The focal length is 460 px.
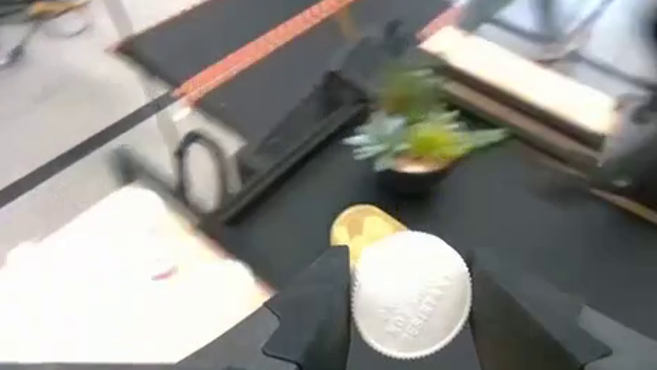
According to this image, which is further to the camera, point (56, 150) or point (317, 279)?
point (56, 150)

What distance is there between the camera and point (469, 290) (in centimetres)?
9.4

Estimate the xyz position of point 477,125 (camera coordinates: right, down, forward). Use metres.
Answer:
(0.201, -0.081, 0.608)

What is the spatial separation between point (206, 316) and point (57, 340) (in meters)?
0.08

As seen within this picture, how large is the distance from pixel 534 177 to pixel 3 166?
1.76m

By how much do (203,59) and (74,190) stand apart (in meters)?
0.79

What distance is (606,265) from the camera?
47.9cm

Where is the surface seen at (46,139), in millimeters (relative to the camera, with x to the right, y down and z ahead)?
(-1020, -166, 1759)

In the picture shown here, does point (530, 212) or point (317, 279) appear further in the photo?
point (530, 212)

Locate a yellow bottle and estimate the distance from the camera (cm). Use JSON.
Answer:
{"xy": [409, 285], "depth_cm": 9.3}

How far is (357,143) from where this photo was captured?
48.9 cm

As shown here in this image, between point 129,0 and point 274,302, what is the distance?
104.77 inches

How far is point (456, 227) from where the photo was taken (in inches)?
20.04

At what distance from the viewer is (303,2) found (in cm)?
238.5

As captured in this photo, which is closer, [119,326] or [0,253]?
[119,326]

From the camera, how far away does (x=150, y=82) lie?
1.97 m

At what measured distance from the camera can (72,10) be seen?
7.556ft

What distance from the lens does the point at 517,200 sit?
21.02 inches
